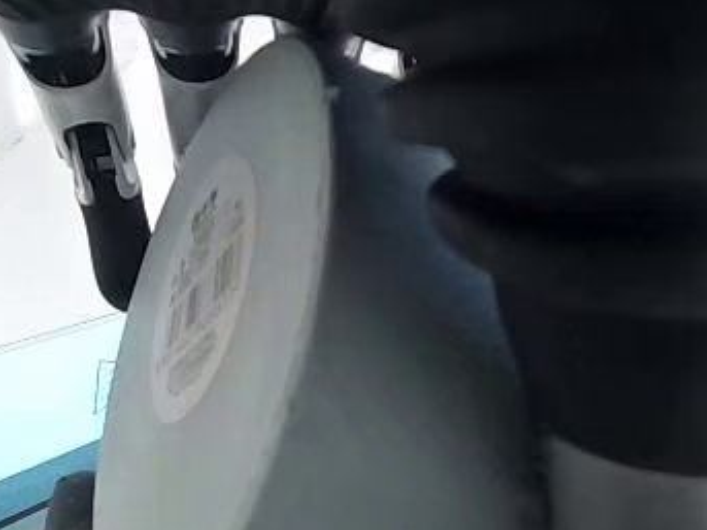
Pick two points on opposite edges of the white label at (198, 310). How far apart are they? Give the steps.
Real size ~ 4.3 cm
Opposite edges: (172, 421), (236, 156)
Size in the image = sqrt((236 - 172)**2 + (421 - 156)**2) = 273 px
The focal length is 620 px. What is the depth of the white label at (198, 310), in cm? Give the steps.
Distance = focal length * real size / size in the image = 620 * 4.3 / 273 = 9.8 cm
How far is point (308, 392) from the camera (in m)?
0.071
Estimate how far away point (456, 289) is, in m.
0.076
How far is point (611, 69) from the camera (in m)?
0.048
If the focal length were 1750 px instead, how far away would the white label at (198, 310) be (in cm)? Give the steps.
Distance = focal length * real size / size in the image = 1750 * 4.3 / 273 = 27.6 cm
